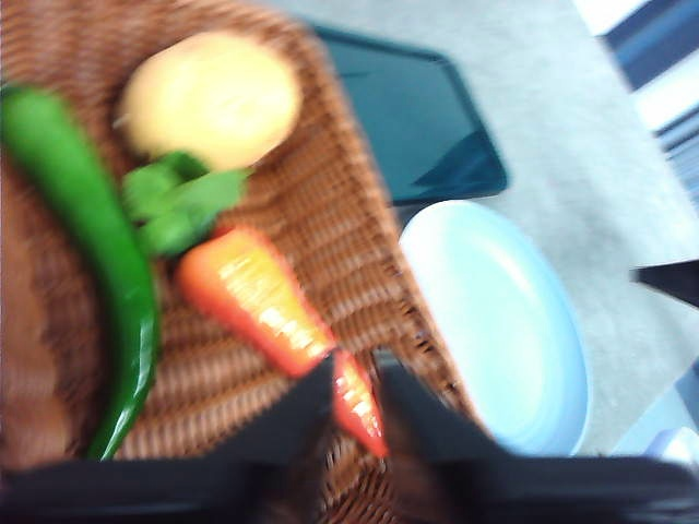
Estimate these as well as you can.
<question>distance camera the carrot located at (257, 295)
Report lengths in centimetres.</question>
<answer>22.8 centimetres</answer>
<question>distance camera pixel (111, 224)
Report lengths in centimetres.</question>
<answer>20.6 centimetres</answer>
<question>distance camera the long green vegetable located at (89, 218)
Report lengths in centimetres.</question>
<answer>20.4 centimetres</answer>
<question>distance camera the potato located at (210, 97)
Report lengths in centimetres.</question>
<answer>22.6 centimetres</answer>
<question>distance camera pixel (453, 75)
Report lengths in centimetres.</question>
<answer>53.0 centimetres</answer>
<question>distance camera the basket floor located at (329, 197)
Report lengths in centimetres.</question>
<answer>28.6 centimetres</answer>
